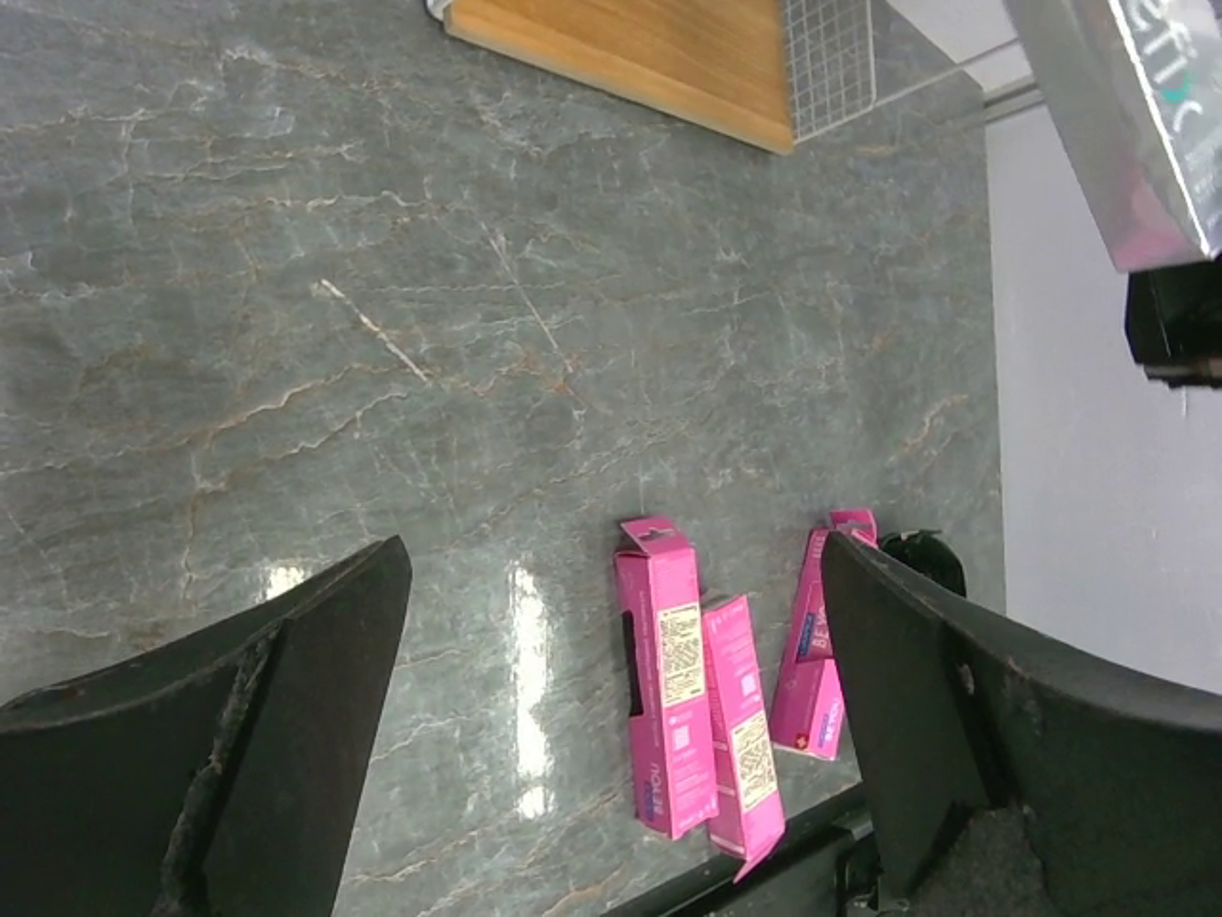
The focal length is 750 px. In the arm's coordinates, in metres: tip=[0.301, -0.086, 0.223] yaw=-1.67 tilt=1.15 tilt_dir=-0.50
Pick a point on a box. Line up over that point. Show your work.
Box: at (655, 572)
Going straight down, the gripper lands at: (275, 552)
Offset right in the image ≈ 0.193 m
Offset up in the image ≈ -0.011 m
Image right, in the arm's axes = (cos(yaw), sin(yaw)) = (cos(-1.67), sin(-1.67)) = (-0.099, -0.995)
Image up, in the arm's axes = (-sin(yaw), cos(yaw)) = (0.995, -0.099)
Move = offset right × image right + offset up × image up = 0.193 × (-0.099, -0.995) + (-0.011) × (0.995, -0.099) = (-0.030, -0.191) m
New position = tip + move = (0.301, -0.086) + (-0.030, -0.191) = (0.271, -0.277) m
Distance to move = √((-0.030)² + (-0.191)²) = 0.193 m
Lined up already (within 0.02 m)? 0.193 ≥ 0.02, so no
